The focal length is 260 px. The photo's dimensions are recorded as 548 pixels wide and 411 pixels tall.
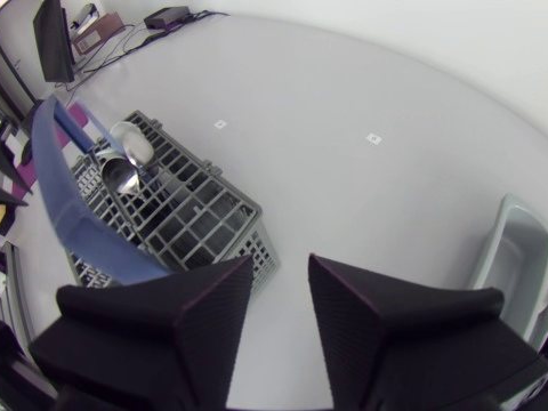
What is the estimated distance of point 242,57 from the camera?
1.651 feet

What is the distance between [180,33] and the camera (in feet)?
2.27

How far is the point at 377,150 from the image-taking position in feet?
1.04

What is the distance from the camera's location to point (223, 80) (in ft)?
1.52

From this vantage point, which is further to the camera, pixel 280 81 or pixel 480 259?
pixel 280 81

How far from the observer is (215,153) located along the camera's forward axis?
1.193 feet

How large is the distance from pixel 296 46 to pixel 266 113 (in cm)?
23.9

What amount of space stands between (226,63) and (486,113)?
1.752 feet

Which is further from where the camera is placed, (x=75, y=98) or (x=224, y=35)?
(x=75, y=98)

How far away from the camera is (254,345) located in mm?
230

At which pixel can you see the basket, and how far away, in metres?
[176, 211], 0.169 metres

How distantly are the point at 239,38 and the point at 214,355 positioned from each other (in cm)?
69.5

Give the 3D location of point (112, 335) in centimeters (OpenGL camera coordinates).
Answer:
(-3.5, -2.8, -4.3)

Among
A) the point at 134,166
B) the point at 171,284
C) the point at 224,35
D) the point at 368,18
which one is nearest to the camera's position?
the point at 171,284

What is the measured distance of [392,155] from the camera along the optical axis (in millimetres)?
309

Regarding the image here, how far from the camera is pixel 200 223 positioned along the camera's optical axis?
0.546ft

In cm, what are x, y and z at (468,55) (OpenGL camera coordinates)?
(36.5, 27.9, -32.3)

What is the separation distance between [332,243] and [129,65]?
80.7 cm
